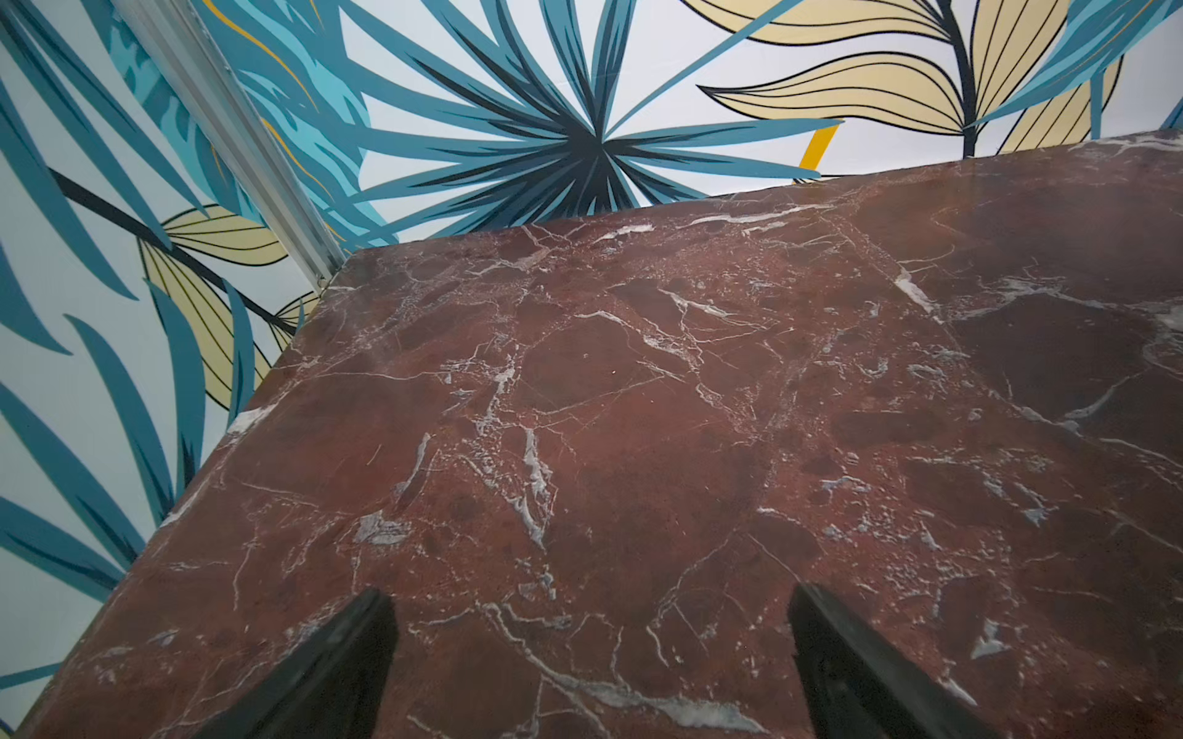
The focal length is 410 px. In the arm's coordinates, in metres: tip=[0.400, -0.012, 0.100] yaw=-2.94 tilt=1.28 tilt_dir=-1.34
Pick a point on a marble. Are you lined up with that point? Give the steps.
Marble: pixel (573, 429)
Where the gripper would land if lowered vertically: (618, 692)
Offset right in the image ≈ -0.020 m
Offset up in the image ≈ 0.117 m
Image right, in the arm's axes = (cos(yaw), sin(yaw)) = (cos(-2.94), sin(-2.94)) = (-0.980, -0.200)
Image up, in the arm's axes = (-sin(yaw), cos(yaw)) = (0.200, -0.980)
Move = offset right × image right + offset up × image up = -0.020 × (-0.980, -0.200) + 0.117 × (0.200, -0.980) = (0.043, -0.111) m
New position = tip + move = (0.400, -0.012) + (0.043, -0.111) = (0.443, -0.123) m
Distance to move = √(0.043² + (-0.111)²) = 0.119 m
Lined up (within 0.02 m)? 0.119 ≥ 0.02, so no
